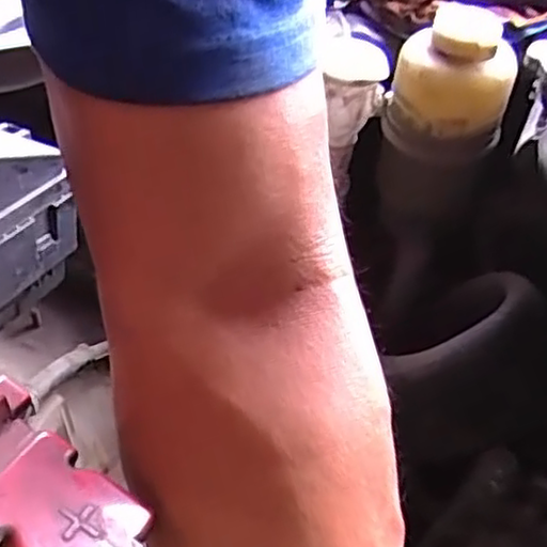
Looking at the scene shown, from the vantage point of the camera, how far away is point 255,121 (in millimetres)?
230

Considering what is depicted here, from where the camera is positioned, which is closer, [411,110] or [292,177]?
[292,177]

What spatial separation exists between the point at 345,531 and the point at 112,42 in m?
0.175

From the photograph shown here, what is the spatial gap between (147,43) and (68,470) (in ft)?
0.472

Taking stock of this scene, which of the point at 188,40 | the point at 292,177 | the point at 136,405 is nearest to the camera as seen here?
the point at 188,40

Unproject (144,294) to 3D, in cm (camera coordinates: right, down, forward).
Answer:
(-4.6, 0.8, 25.9)

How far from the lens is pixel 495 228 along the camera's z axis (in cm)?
58.5

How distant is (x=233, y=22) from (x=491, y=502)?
1.208 feet

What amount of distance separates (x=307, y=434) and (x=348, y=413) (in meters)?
0.017

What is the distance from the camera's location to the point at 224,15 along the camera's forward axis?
217 mm

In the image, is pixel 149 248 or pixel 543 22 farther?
pixel 543 22

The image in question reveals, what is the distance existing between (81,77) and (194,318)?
0.087 m

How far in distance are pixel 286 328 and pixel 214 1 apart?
0.106 m

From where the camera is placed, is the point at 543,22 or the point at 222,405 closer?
the point at 222,405

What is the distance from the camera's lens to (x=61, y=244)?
1.352 feet

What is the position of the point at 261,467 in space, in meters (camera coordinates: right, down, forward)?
(-0.004, 0.066, 0.245)

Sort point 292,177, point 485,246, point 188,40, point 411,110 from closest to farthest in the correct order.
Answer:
point 188,40 < point 292,177 < point 411,110 < point 485,246

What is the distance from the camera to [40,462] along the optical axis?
0.249 metres

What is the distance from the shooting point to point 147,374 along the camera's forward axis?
0.266 m

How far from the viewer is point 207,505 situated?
9.78 inches

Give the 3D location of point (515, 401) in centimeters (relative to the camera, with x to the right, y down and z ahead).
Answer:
(16.0, 8.6, 49.5)

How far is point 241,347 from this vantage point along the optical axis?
25.6 centimetres

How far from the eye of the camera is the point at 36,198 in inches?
15.29
